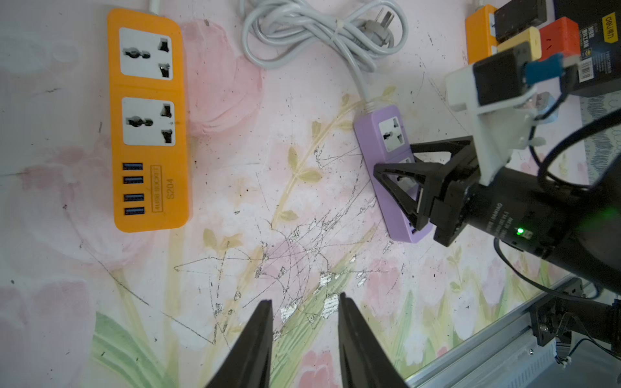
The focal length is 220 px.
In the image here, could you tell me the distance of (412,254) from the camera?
307mm

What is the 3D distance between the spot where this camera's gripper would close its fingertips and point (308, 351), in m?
0.188

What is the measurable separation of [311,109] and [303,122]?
0.020 meters

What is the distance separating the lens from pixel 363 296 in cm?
27.2

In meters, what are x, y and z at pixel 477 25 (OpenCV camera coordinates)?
(0.283, -0.253, 0.358)

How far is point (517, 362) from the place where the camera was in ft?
1.257

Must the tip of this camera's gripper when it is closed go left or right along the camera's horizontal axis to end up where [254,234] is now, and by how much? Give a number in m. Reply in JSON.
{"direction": "left", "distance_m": 0.053}

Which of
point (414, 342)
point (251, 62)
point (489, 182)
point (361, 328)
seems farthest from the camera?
point (414, 342)

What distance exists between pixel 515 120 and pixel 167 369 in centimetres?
33.8

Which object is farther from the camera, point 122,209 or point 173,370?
point 173,370

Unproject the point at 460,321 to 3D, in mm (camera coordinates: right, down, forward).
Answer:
(242, 194, 339)

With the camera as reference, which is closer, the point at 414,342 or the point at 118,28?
the point at 118,28

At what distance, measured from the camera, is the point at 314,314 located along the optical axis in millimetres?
246

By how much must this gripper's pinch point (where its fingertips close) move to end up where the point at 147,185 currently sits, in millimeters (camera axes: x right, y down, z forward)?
(-121, -53, 71)

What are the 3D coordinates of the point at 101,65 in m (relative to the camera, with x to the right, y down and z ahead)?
(-0.172, -0.097, 0.182)

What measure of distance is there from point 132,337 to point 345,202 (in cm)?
23.5

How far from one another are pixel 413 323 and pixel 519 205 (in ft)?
0.674

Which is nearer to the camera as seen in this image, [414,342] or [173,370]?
[173,370]

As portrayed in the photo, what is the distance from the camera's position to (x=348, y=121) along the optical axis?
0.274m

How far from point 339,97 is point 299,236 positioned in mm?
165

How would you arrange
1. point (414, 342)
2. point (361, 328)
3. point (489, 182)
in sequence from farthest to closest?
point (414, 342), point (489, 182), point (361, 328)

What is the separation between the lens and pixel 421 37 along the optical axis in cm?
32.7

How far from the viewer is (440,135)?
0.337 meters

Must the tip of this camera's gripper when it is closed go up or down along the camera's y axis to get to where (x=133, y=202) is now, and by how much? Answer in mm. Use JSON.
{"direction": "up", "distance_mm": 41}

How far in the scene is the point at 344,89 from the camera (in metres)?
0.273

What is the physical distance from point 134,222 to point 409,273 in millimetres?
319

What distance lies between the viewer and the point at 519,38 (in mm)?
328
